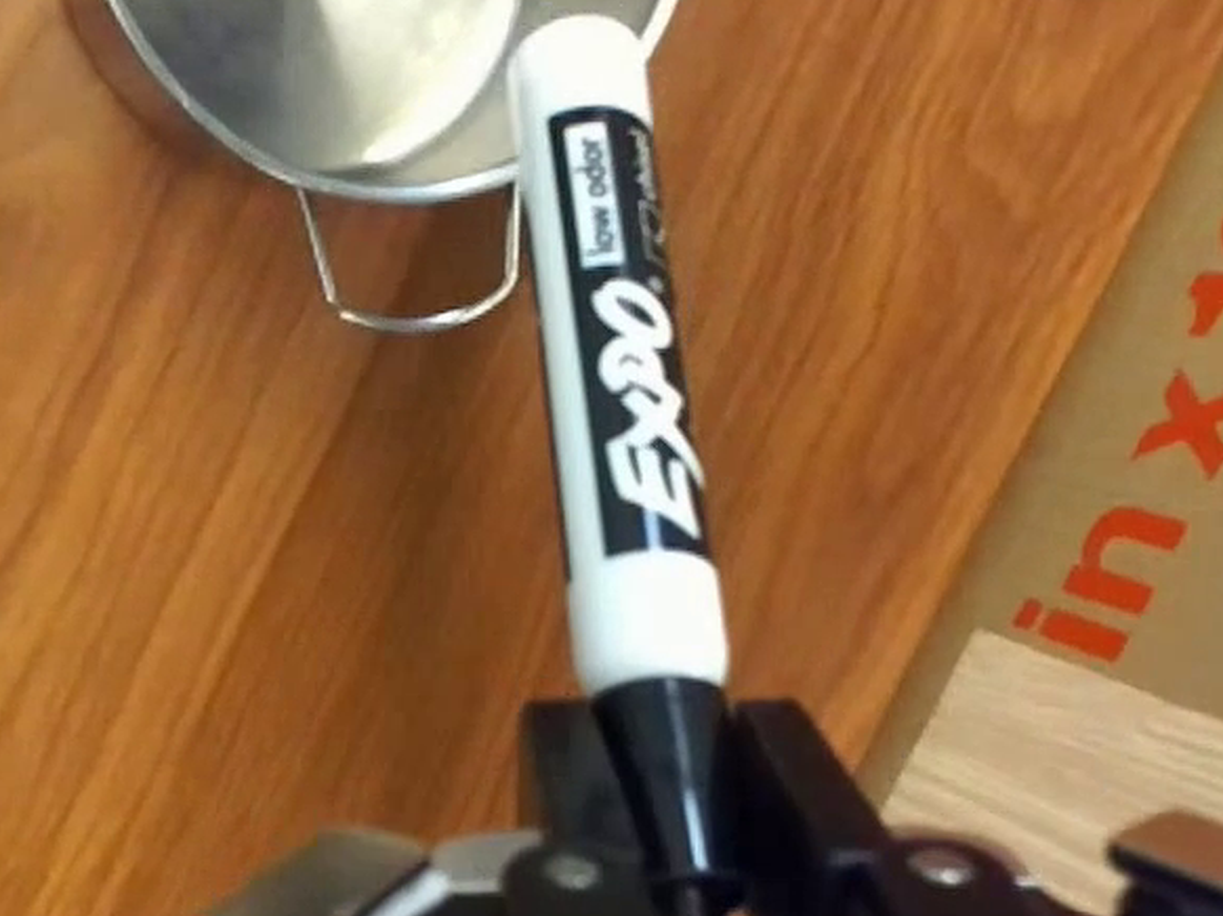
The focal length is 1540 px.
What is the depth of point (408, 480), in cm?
30.8
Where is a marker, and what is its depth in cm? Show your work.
Position in the image: (646, 610)
Edges: (555, 454), (692, 436)
Size in the image = √((692 − 555)² + (454 − 436)²) = 138 px
Actual size ≈ 1.6 cm
Distance from the camera = focal length × actual size / size in the image = 1540 × 1.6 / 138 = 17.9 cm
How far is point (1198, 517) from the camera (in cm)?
31.2
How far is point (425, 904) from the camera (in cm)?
12.4
